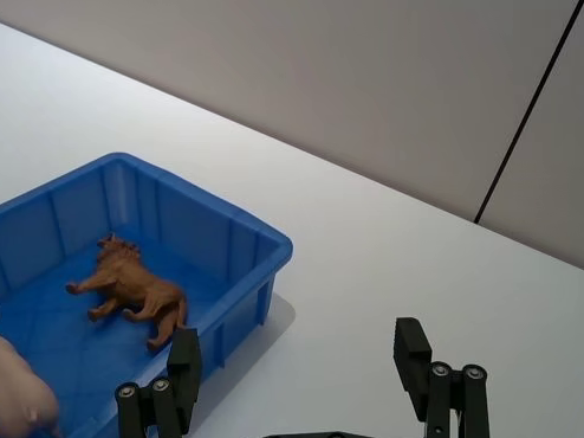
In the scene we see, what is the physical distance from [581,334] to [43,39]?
31.50 inches

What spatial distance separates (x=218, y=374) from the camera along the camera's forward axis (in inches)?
12.21

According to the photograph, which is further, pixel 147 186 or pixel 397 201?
pixel 397 201

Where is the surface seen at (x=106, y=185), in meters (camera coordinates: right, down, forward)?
(-0.149, -0.027, 0.372)

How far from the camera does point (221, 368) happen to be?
1.030ft

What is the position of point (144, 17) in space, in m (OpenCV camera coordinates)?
(-0.189, -0.259, 0.591)

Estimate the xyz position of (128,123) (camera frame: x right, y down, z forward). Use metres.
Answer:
(-0.195, -0.114, 0.550)

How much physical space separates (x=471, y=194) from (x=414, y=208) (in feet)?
0.191

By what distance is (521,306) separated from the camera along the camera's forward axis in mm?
400

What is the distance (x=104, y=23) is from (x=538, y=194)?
0.582 m

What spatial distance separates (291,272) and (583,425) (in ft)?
0.767

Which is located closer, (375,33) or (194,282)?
(194,282)

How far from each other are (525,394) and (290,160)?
0.327 metres

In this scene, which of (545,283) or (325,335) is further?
(545,283)

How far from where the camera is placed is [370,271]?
410 mm

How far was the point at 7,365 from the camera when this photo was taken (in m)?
0.236

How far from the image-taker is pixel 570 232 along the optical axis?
447 mm

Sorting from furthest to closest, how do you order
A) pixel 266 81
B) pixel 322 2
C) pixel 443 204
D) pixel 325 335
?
pixel 266 81 > pixel 443 204 > pixel 322 2 > pixel 325 335

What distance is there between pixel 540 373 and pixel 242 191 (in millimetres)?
304

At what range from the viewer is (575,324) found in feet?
1.280

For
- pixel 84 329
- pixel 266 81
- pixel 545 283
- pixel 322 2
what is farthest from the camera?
pixel 266 81

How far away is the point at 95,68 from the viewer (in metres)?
0.657

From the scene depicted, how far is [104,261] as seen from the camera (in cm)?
33.6
